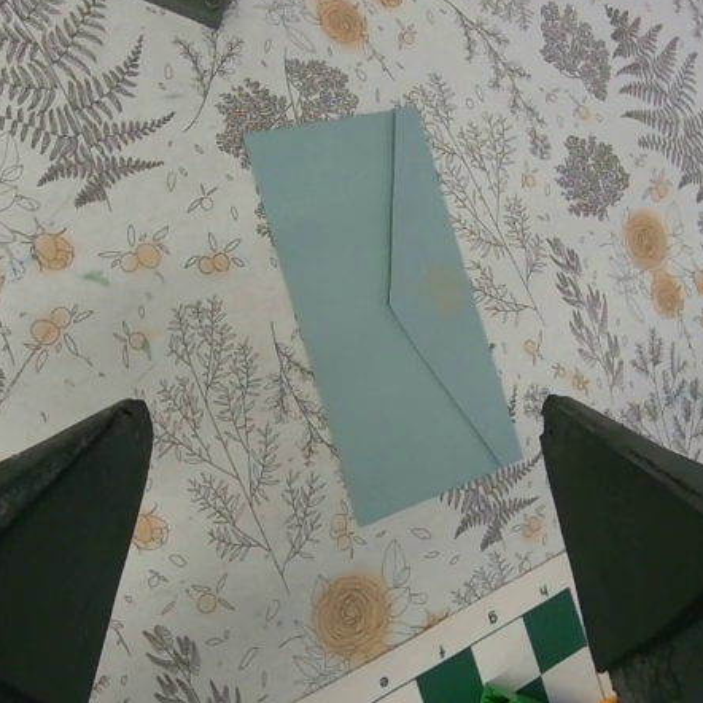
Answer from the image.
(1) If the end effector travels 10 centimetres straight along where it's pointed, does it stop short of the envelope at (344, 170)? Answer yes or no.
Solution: yes
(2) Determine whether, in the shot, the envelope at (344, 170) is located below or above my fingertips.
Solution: above
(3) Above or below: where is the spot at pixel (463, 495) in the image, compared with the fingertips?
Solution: below
